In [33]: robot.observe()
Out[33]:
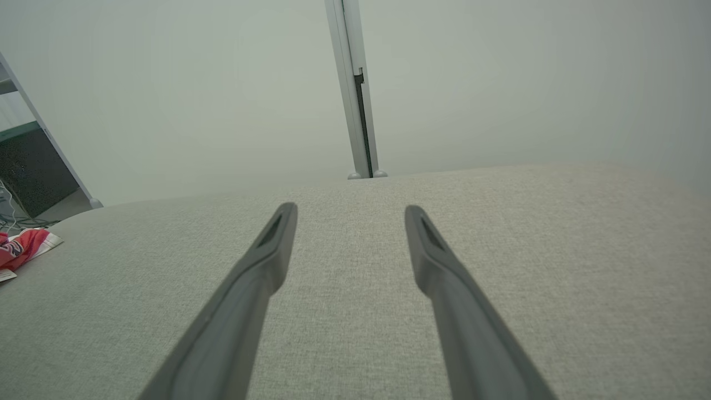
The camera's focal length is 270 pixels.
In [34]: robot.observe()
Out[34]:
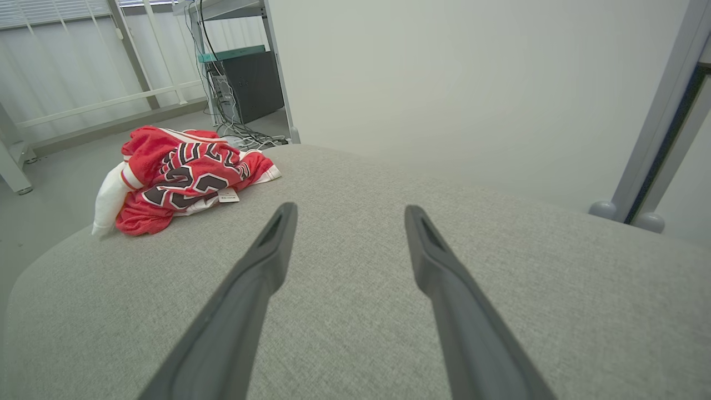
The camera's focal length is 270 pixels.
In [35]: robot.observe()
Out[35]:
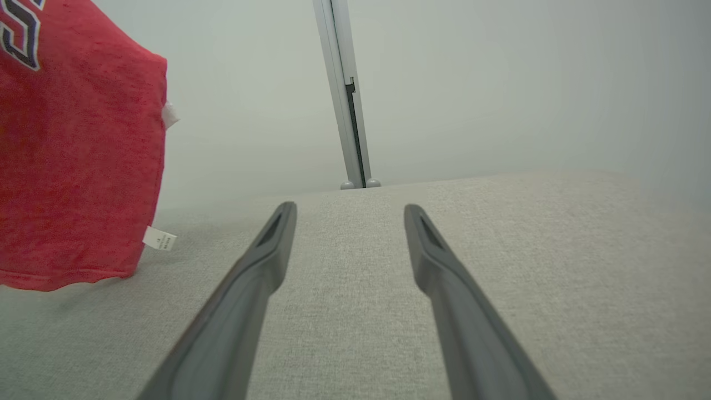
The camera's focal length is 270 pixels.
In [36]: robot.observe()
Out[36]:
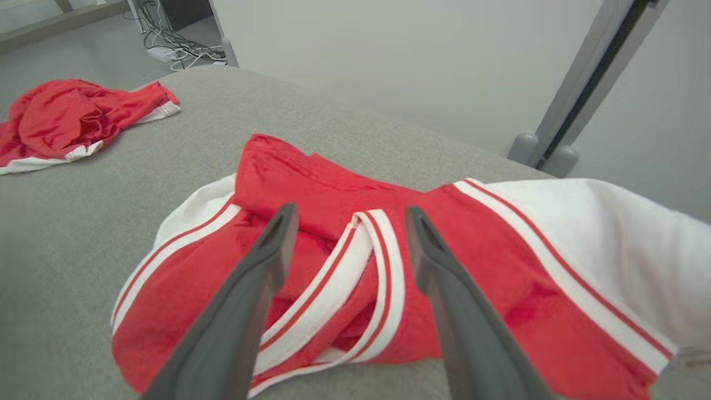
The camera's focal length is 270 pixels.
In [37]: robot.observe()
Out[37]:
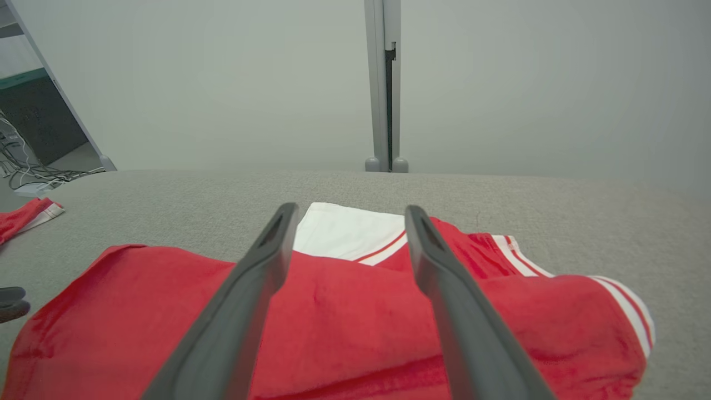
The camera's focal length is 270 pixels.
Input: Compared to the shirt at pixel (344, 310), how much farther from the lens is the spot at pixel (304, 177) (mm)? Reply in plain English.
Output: Looks like 233 mm.
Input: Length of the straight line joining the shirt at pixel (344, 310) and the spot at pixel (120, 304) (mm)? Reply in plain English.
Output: About 196 mm, straight-line.
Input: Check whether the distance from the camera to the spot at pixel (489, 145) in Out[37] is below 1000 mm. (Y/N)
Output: Y.
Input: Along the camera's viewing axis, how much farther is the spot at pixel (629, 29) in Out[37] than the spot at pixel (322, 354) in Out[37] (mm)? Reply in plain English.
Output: Depth difference is 262 mm.
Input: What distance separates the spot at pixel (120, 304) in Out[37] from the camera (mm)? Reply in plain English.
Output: Around 219 mm.
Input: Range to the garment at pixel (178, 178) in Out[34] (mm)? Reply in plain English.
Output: Looks like 318 mm.
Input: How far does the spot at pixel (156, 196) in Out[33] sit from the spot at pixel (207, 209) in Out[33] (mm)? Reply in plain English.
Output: The distance is about 639 mm.
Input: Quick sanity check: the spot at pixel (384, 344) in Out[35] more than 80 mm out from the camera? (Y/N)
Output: Y.
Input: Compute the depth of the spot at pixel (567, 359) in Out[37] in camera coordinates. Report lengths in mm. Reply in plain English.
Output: Roughly 146 mm from the viewpoint.
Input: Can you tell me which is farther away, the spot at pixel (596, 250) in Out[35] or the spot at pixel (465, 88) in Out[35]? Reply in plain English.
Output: The spot at pixel (465, 88) in Out[35] is the farther one.
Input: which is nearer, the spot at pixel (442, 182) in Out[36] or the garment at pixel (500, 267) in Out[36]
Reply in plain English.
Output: Pretty sure it's the garment at pixel (500, 267) in Out[36].
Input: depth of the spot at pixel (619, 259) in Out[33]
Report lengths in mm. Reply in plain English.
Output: Depth: 213 mm.
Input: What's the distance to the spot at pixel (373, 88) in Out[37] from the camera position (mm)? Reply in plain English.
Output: Maybe 591 mm.
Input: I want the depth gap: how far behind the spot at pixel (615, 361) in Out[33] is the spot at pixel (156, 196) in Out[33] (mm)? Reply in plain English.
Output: 737 mm.
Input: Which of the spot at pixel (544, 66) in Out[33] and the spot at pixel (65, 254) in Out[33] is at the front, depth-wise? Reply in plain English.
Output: The spot at pixel (65, 254) in Out[33].
